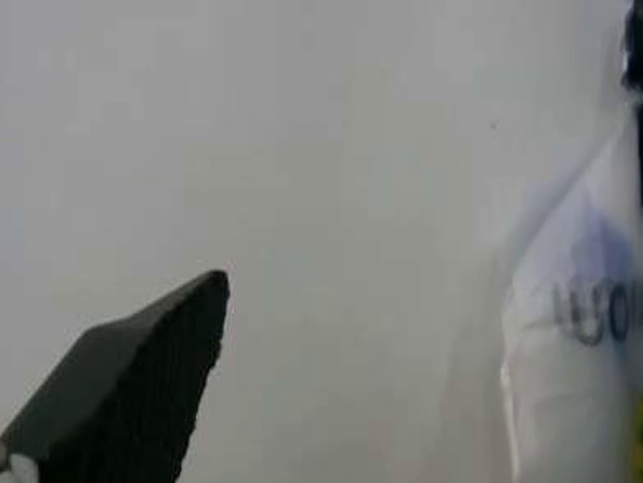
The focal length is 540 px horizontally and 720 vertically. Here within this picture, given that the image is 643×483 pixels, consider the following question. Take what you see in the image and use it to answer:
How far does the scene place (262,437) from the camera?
1.340 ft

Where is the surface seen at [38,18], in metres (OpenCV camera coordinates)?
(-0.193, -0.114, 0.405)

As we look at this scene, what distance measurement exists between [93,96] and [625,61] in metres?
0.398

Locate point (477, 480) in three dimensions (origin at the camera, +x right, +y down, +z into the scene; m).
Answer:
(0.125, 0.144, 0.409)

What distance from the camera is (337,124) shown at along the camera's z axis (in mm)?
410

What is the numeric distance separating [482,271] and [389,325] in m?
0.080

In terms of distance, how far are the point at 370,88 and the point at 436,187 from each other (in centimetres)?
7.5

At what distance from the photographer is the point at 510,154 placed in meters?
0.411

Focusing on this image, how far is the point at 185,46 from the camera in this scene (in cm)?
40.7

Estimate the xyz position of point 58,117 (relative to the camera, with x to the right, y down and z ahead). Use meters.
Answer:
(-0.182, -0.064, 0.406)

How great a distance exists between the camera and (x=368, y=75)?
41.0 cm

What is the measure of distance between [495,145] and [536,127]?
0.036m

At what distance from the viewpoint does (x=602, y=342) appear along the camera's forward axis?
0.349m

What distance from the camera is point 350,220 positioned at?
41.0cm

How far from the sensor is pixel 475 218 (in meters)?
0.411

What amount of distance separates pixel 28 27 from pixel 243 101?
14.8 cm

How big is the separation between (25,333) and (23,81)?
0.132m

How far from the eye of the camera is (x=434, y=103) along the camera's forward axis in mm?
411
